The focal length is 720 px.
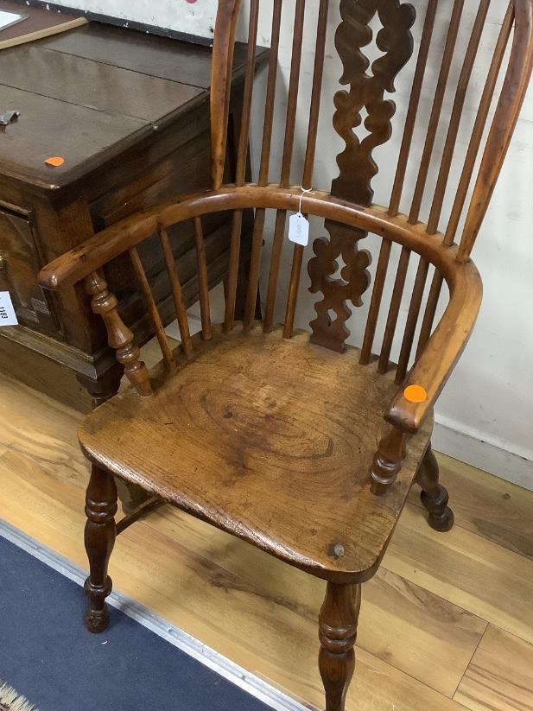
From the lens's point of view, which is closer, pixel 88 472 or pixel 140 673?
pixel 140 673

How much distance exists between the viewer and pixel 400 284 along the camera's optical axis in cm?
106

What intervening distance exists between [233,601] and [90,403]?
0.54 m

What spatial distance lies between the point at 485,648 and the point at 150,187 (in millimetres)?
950

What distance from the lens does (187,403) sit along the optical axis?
3.57 ft

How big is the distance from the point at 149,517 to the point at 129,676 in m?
0.31

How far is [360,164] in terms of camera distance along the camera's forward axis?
3.41 feet

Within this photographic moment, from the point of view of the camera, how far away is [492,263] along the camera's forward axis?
123 centimetres

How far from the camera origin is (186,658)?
1.25 meters

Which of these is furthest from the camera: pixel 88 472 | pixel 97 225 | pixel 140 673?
pixel 88 472

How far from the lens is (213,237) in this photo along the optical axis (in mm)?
1338

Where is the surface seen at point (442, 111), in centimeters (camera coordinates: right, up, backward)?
(28, 39, -112)

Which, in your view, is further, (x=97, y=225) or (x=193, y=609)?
(x=193, y=609)

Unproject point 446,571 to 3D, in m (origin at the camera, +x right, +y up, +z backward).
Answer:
(0.34, -0.40, -1.35)

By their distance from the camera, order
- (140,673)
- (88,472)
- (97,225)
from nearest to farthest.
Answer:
(97,225), (140,673), (88,472)

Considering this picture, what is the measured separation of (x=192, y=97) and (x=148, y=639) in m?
0.91

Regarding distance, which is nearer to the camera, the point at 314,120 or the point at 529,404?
the point at 314,120

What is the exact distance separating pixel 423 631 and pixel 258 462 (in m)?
0.51

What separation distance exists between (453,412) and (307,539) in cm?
69

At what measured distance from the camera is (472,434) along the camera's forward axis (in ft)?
4.85

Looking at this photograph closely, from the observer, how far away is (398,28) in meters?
0.93

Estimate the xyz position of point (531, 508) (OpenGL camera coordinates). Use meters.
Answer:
(0.53, -0.31, -1.44)

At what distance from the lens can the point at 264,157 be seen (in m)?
1.09
